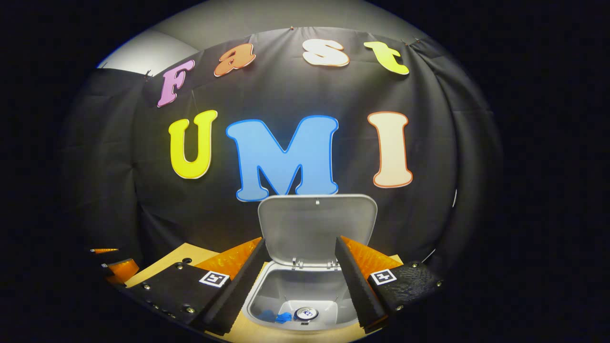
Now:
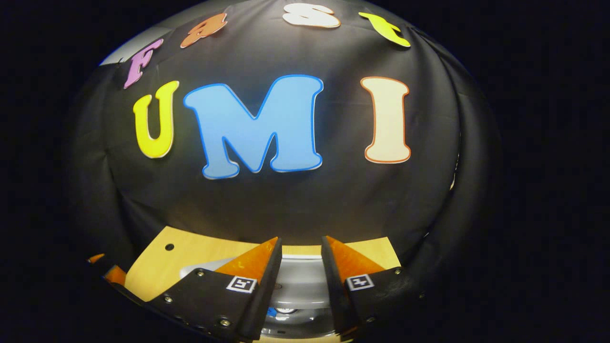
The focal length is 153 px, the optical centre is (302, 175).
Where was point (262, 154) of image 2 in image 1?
[289, 182]
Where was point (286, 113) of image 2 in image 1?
[310, 148]
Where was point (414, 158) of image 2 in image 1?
[417, 180]
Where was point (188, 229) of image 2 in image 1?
[209, 247]
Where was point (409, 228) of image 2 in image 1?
[417, 244]
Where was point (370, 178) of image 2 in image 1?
[380, 201]
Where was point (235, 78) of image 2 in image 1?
[268, 115]
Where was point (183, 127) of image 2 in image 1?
[220, 154]
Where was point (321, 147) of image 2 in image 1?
[337, 177]
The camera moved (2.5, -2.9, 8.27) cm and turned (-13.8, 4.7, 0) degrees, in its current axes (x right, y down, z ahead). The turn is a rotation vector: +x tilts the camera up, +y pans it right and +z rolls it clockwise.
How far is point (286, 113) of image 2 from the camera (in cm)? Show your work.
Match in image 1: (310, 148)
Lens distortion: too large to triangulate
Depth by eye ≈ 32.5 cm
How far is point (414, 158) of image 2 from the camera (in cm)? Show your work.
Match in image 1: (417, 180)
Lens distortion: too large to triangulate
Depth by eye ≈ 40.0 cm
